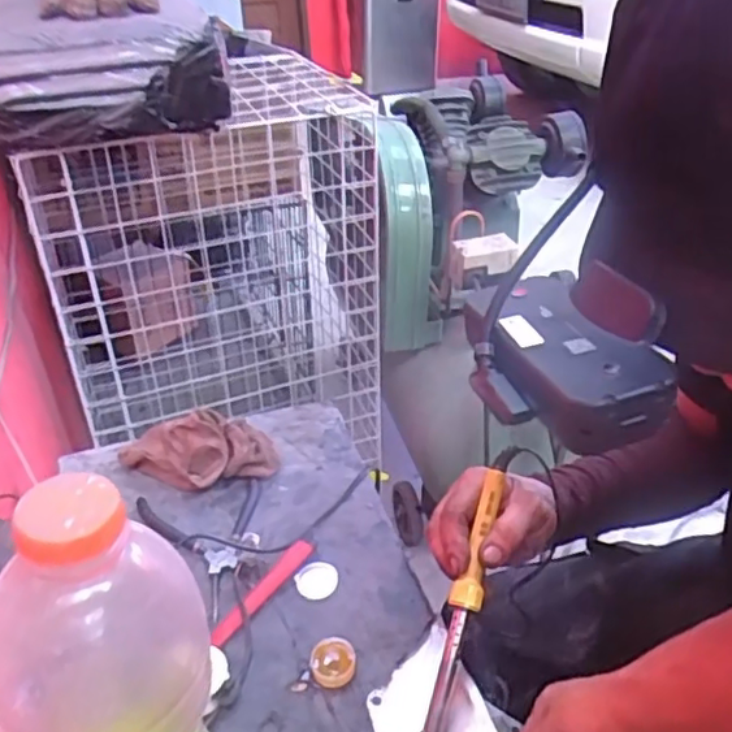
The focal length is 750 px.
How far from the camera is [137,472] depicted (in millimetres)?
738

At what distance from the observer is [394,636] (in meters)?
0.59

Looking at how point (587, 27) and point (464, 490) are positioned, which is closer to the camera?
point (464, 490)

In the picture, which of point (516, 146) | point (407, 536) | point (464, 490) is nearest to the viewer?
point (464, 490)

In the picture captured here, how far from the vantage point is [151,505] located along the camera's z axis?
705 millimetres

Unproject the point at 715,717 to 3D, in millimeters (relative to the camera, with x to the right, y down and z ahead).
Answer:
(166, 166, 353)

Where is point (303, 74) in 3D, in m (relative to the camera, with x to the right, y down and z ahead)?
(-0.095, -0.446, 1.150)

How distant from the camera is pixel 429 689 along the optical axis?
1.807 ft

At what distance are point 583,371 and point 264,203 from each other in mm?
1173

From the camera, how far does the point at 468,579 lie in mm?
553

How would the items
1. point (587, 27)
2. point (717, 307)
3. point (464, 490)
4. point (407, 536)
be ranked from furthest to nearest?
point (587, 27) → point (407, 536) → point (464, 490) → point (717, 307)

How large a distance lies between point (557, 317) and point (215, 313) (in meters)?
1.23

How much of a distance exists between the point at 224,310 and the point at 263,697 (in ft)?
3.33

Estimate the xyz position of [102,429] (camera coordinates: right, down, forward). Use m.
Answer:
(-0.378, 0.091, 1.089)

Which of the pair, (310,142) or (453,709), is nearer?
(453,709)

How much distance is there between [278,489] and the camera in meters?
0.73

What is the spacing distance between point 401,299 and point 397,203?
0.16 meters

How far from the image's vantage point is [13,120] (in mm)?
816

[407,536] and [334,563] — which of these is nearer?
[334,563]

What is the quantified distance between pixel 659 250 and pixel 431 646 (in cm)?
40.0

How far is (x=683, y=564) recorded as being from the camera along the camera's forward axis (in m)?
0.76

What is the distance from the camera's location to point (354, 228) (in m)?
1.15

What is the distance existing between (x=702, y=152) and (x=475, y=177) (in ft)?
3.00
